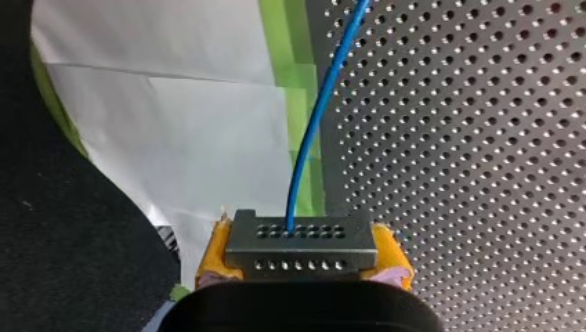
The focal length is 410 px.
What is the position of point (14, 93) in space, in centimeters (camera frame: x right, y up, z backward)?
(-40.4, 12.2, -60.1)

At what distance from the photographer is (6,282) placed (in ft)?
1.809

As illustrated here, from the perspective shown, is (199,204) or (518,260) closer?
(518,260)

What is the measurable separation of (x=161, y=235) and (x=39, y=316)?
0.234 meters

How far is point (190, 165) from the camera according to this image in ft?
2.025

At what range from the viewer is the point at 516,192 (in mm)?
430

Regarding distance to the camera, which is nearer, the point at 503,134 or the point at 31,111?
the point at 503,134

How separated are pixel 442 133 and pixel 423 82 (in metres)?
0.056

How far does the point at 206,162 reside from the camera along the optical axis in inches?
23.54

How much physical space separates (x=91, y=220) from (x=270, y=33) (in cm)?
43.3

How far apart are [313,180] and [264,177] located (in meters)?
0.074

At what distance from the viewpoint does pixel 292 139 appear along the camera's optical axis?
0.503 meters

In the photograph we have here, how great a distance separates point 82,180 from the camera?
67.9 cm

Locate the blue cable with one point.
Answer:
[317,121]

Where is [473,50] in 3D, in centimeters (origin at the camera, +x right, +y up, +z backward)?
(16.0, 11.4, -37.4)

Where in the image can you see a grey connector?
[301, 240]

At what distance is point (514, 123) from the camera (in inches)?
15.64

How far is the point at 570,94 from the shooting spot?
36.3 cm

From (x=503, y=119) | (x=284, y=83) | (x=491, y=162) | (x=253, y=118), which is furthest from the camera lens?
(x=253, y=118)
